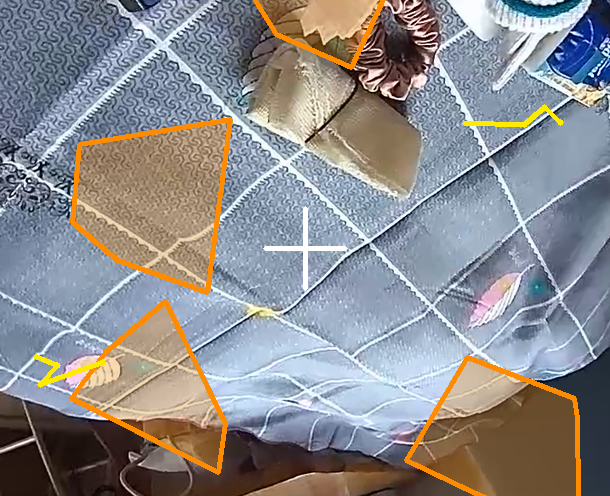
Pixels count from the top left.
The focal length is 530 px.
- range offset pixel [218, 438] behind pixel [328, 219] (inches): 21.9
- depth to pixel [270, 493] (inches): 33.1
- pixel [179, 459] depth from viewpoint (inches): 37.1
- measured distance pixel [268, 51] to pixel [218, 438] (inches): 32.1
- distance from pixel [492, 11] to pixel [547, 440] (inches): 32.2
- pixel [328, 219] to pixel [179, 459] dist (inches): 30.6
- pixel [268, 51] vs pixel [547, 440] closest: pixel [268, 51]
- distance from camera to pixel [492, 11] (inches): 8.5
